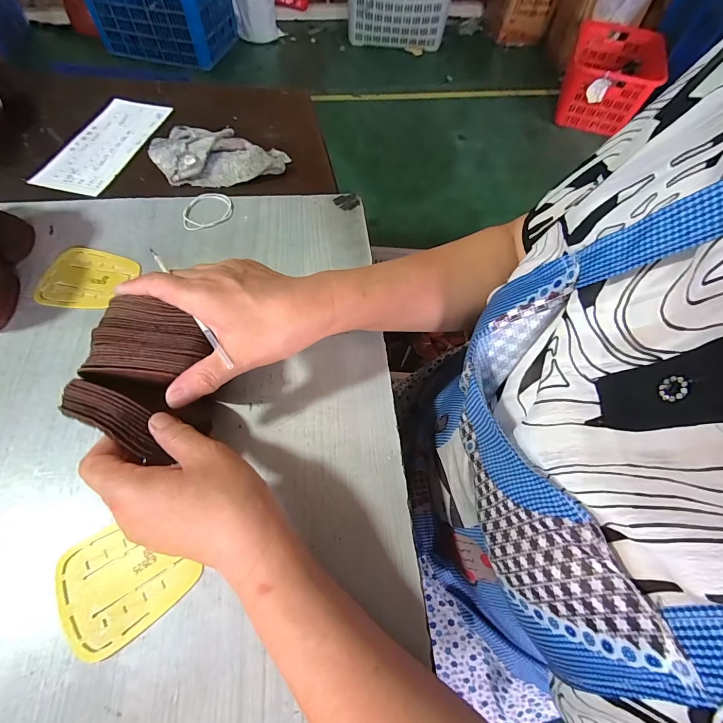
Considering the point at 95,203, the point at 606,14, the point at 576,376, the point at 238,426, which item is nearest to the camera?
the point at 576,376

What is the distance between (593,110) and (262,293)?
89.72 inches

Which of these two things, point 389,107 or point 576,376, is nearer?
point 576,376

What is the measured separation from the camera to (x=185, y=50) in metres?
1.949

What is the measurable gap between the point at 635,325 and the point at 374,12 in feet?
9.210

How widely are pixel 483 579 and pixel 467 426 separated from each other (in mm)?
138

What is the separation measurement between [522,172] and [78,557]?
2099mm

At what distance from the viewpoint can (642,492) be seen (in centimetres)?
15.4

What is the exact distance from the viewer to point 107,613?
0.229m

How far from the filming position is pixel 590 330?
0.198m

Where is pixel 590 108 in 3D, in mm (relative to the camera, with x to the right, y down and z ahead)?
(1087, -1207, 1817)

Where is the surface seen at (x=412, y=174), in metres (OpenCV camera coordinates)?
(0.226, -0.855, 1.701)

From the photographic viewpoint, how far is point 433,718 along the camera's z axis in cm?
16.9

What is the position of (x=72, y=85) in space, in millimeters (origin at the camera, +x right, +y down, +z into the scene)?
(-441, -418, 541)

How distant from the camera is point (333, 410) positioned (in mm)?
315

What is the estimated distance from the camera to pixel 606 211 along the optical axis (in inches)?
8.23

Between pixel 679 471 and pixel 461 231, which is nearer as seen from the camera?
pixel 679 471

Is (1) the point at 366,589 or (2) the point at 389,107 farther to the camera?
(2) the point at 389,107

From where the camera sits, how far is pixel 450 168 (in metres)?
1.766

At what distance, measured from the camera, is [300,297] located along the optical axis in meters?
0.260

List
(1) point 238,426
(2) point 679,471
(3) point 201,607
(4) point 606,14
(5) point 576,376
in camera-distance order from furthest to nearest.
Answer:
(4) point 606,14
(1) point 238,426
(3) point 201,607
(5) point 576,376
(2) point 679,471

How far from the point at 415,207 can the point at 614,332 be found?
1.609m

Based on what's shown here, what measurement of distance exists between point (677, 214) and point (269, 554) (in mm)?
258
